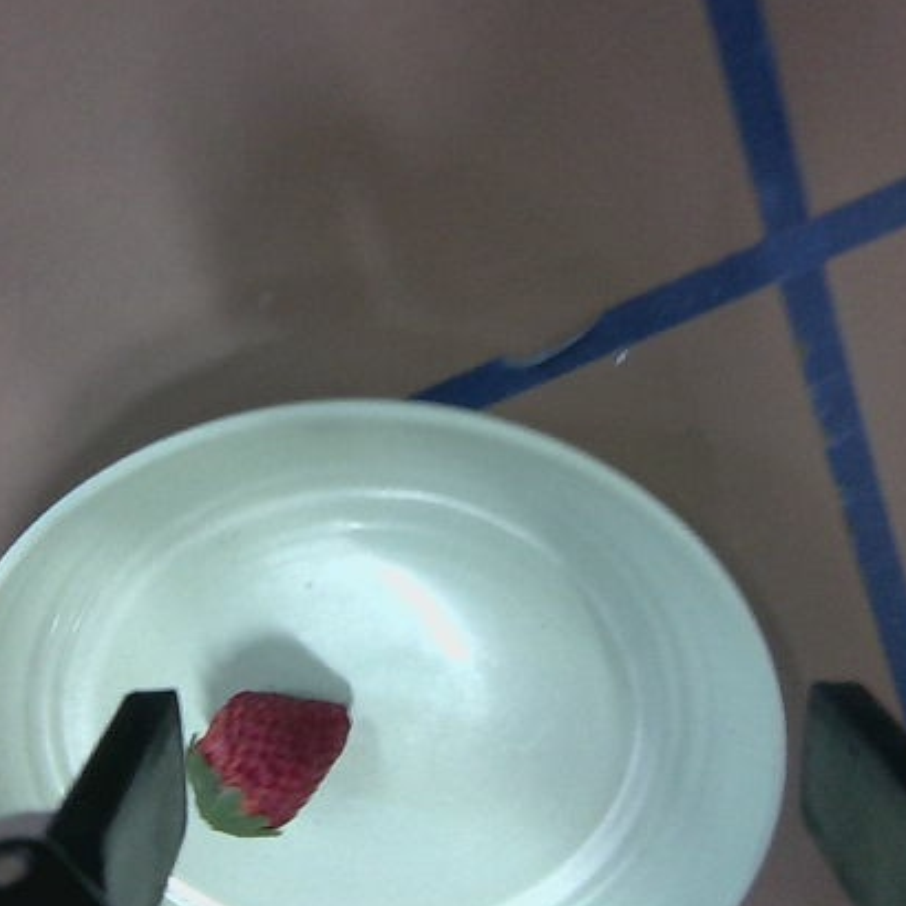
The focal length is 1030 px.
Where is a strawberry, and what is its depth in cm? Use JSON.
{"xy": [270, 748], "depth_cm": 23.3}
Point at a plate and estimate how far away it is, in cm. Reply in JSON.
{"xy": [544, 807], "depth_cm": 26.4}
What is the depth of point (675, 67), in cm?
20.0
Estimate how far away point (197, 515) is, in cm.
22.6
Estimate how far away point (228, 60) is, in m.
0.199
